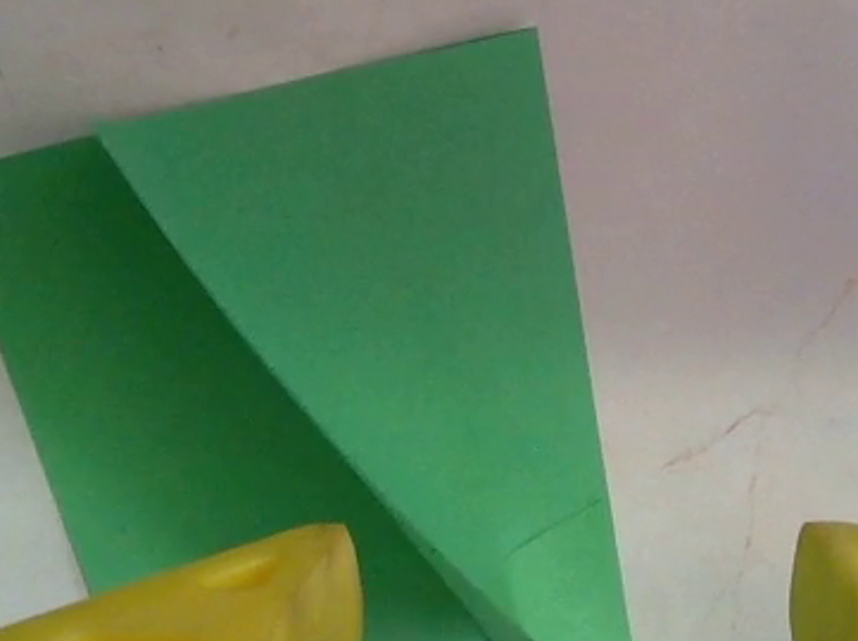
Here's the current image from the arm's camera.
Find: distance between gripper tips and the paper at pixel (x=281, y=307). No need to be exact.
Answer:
0.07 m
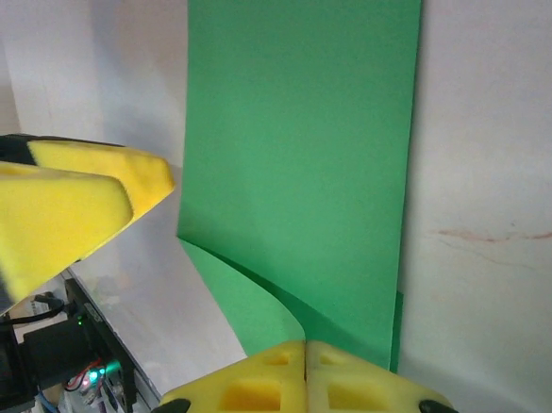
Find: distance between gripper tips and the paper at pixel (x=300, y=94). No need to be exact.
Answer:
0.08 m
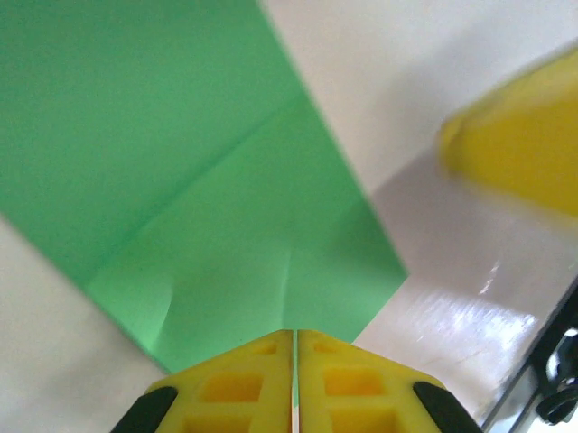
Find: distance between gripper tips and the paper at pixel (x=167, y=110). No need to be exact.
Answer:
0.08 m
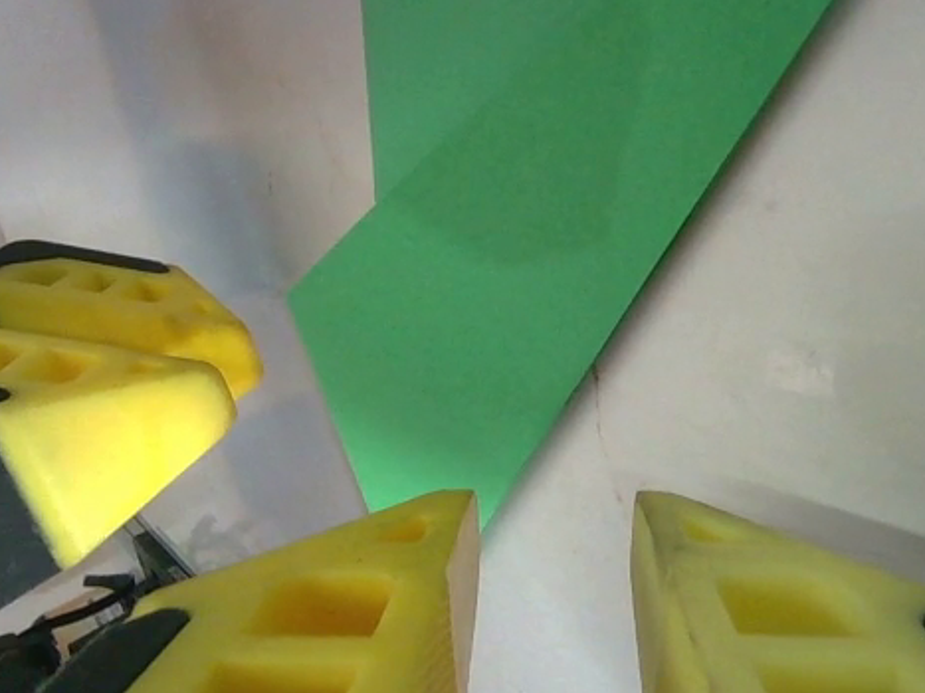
Find: distance between gripper tips and the paper at pixel (x=591, y=6). No need to be exact.
Answer:
0.07 m
